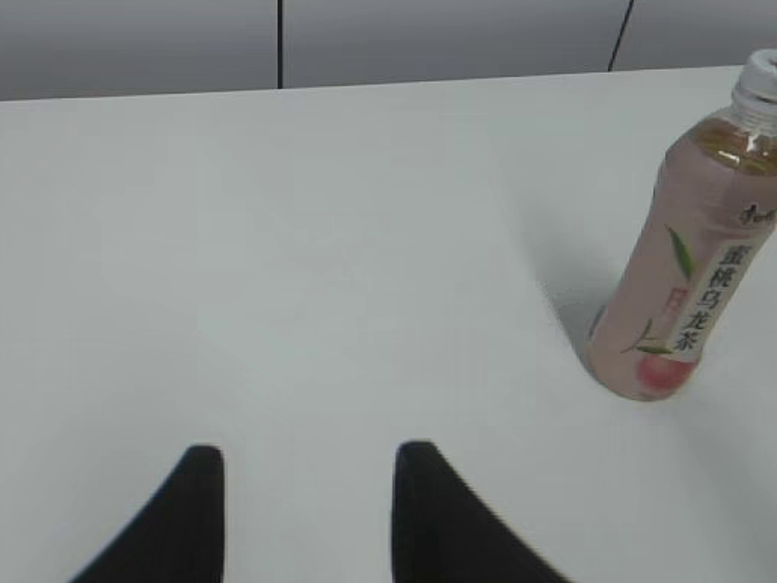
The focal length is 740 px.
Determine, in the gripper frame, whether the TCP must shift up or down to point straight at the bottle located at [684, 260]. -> down
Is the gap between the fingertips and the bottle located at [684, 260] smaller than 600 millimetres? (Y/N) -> Y
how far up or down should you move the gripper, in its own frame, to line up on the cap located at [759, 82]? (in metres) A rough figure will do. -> up: 0.04 metres
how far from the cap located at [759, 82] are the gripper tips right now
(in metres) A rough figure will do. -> 0.34 metres
